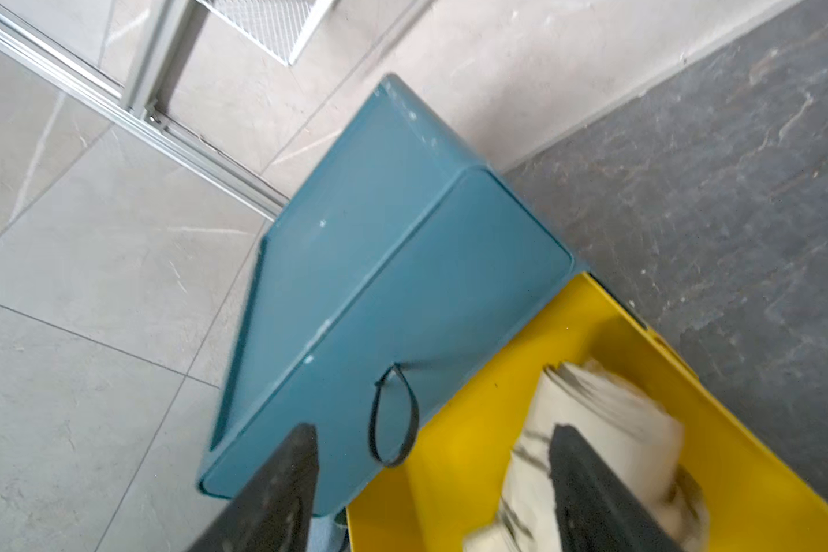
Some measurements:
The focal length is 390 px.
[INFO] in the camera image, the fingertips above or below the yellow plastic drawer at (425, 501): Above.
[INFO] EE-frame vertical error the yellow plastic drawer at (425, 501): Down 17.8 cm.
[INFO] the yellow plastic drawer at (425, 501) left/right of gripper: Left.
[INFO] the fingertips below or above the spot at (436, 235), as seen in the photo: Below.
